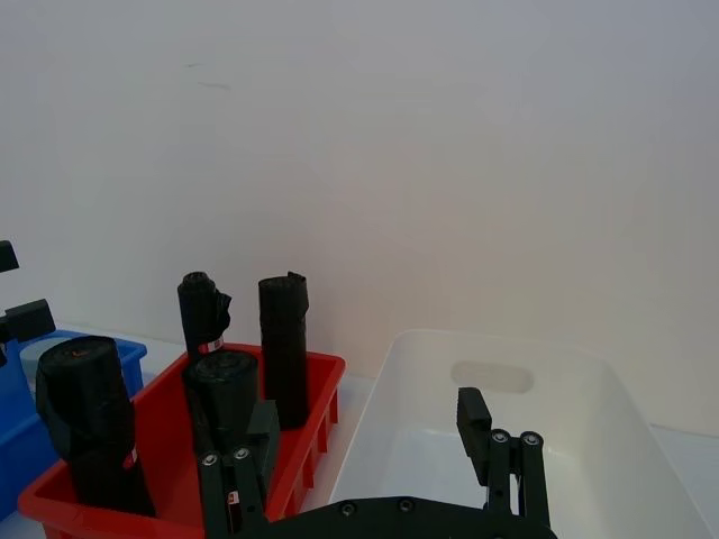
Quick one: the surface at (628, 160) or the surface at (263, 208), which is farther out from the camera? Tell me briefly.
That's the surface at (263, 208).
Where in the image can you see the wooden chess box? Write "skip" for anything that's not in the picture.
skip
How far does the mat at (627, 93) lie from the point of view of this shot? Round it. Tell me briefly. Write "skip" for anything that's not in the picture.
skip
Is the surface at (635, 368) at less than 36 centimetres from the camera? (yes/no)
no
What's the distance to the white box at (517, 387) from the camera position? Round it. Tell me briefly. Write "skip" for anything that's not in the picture.
It's roughly 44 centimetres from the lens.
